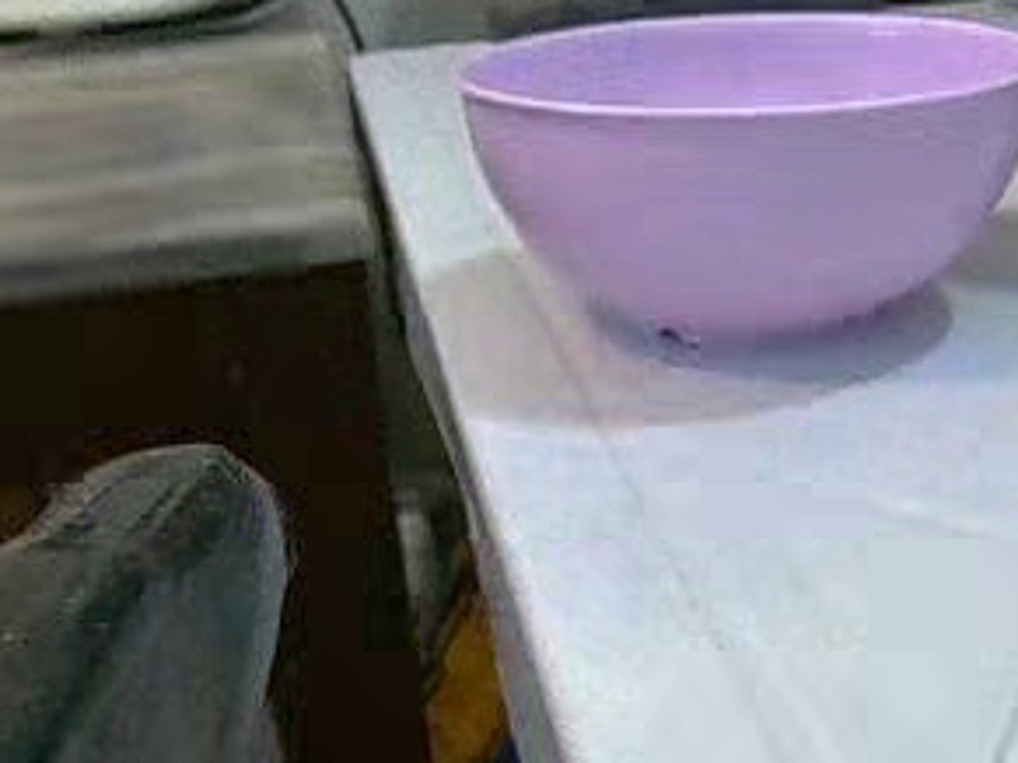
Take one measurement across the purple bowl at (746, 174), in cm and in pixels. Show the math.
Actual size ≈ 12.2 cm
Edge pixels: (493, 190), (1017, 159)
Apparent size = √((1017 − 493)² + (190 − 159)²) = 525 px
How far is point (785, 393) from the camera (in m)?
0.331
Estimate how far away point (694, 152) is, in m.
0.298
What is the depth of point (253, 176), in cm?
54.7
